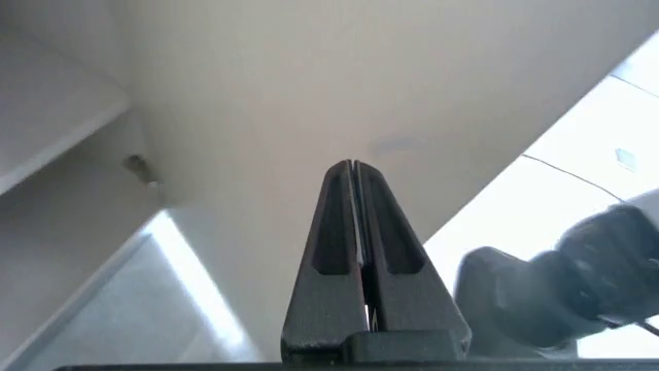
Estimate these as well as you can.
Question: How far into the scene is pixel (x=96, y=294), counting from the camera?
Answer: 0.638 metres

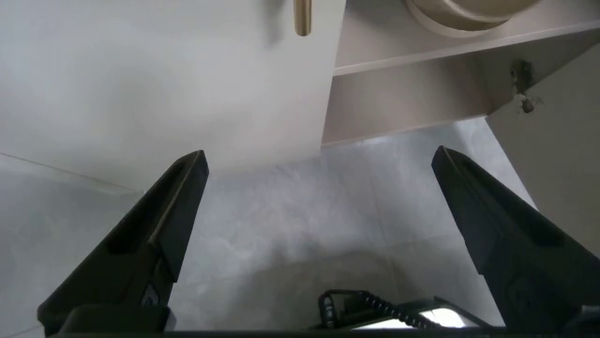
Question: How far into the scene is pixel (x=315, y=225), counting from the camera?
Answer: 0.714 metres

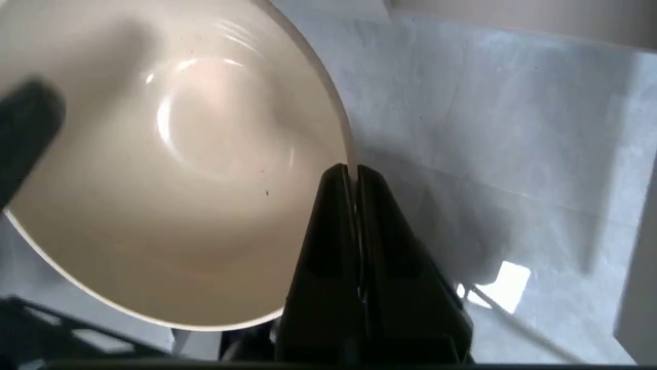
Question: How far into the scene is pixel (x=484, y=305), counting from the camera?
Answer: 0.667 metres

